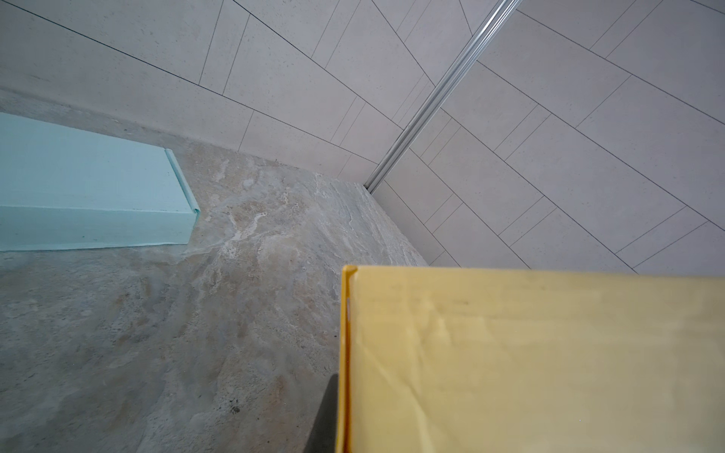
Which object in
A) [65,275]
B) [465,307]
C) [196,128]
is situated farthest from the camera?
[196,128]

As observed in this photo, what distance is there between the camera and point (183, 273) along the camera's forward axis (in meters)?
0.26

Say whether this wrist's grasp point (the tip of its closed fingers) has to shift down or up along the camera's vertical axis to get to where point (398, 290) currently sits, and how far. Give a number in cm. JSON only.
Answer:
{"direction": "up", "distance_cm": 3.9}

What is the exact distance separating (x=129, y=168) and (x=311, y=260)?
23.5 cm

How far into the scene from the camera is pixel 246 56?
1.353 ft

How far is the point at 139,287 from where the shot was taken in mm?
223

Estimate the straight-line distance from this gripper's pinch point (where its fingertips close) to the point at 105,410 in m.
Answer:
0.18

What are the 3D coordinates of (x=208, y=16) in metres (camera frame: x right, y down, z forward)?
(-0.197, -0.294, 0.353)

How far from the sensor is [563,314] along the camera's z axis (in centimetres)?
6.2

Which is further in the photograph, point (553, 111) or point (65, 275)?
point (553, 111)

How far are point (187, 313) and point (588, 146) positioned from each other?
79.6cm

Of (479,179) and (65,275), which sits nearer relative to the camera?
(65,275)

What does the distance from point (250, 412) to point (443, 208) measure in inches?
26.98

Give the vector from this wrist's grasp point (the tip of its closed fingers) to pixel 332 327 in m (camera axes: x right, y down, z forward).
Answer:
(-0.022, 0.055, 0.236)

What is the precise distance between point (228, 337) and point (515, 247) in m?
0.68

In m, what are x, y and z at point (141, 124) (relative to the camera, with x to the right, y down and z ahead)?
(-0.318, -0.168, 0.387)

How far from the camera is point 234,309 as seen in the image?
0.26 metres

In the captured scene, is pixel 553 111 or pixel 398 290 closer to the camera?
pixel 398 290

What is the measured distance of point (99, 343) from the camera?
182mm

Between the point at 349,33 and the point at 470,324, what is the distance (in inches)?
22.60

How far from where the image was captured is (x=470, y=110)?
0.70 metres

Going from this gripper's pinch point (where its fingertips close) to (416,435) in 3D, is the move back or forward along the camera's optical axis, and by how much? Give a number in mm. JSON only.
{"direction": "back", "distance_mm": 46}

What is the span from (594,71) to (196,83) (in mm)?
798

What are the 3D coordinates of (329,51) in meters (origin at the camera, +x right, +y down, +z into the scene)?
(-0.040, -0.339, 0.485)

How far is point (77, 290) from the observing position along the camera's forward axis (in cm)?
19.5

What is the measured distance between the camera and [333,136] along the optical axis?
0.64 m

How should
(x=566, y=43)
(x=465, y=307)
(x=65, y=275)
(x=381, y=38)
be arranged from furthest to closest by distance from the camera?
(x=566, y=43) > (x=381, y=38) > (x=65, y=275) > (x=465, y=307)
